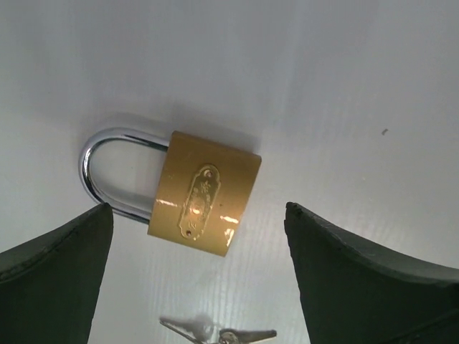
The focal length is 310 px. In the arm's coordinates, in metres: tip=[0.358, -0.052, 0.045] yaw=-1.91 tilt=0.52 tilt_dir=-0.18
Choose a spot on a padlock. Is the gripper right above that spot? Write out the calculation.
Padlock: at (209, 170)
Going straight down, the gripper lands at: (202, 192)
Offset right in the image ≈ 0.004 m
Offset up in the image ≈ 0.013 m
Image right, in the arm's axes = (cos(yaw), sin(yaw)) = (cos(-1.91), sin(-1.91)) = (-0.333, -0.943)
Image up, in the arm's axes = (-sin(yaw), cos(yaw)) = (0.943, -0.333)
Move = offset right · image right + offset up · image up = 0.004 · (-0.333, -0.943) + 0.013 · (0.943, -0.333) = (0.011, -0.008) m
Goal = tip + move = (0.358, -0.052) + (0.011, -0.008) = (0.369, -0.060) m
Length of the move = √(0.011² + (-0.008)²) = 0.014 m
Lined up (within 0.02 m)? 0.014 < 0.02, so yes
